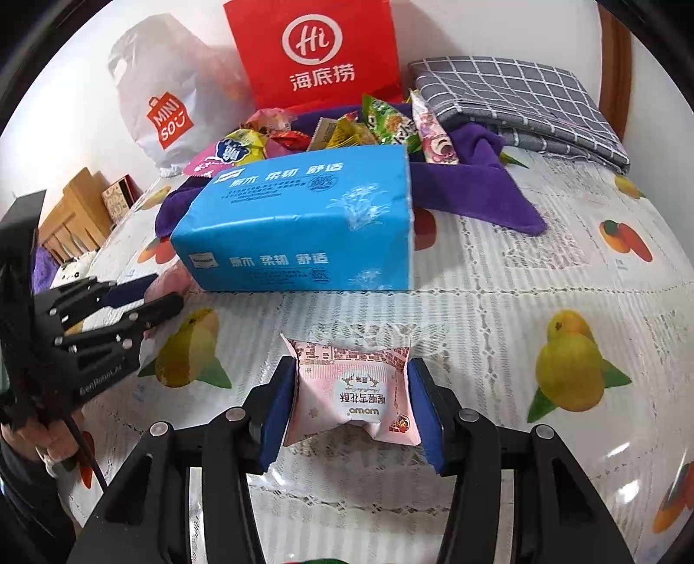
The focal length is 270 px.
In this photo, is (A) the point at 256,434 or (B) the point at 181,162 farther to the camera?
(B) the point at 181,162

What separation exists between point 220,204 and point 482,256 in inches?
6.92

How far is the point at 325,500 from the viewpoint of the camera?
94 millimetres

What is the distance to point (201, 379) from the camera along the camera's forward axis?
141 millimetres

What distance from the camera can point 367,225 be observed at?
4.86 inches

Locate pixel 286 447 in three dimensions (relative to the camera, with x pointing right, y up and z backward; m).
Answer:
(-0.032, -0.074, -0.112)

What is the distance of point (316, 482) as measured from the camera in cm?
10.0

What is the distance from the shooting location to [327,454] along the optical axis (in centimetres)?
10.8

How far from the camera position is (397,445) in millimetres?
106

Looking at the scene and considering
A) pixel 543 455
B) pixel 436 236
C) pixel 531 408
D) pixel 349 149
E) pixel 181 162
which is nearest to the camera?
pixel 543 455

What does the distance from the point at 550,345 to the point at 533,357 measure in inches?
0.59

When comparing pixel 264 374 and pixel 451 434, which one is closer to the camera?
pixel 451 434

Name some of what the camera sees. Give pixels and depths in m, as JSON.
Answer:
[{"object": "puffy pink pastry packet", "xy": [354, 392], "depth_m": 0.103}]

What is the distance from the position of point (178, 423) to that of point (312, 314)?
0.366 feet

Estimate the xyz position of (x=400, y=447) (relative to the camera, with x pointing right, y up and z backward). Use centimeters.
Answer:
(2.2, -6.9, -10.5)

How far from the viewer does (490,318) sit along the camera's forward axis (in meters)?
0.138

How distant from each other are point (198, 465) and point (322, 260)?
0.116 meters

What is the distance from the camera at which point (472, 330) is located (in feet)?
0.446
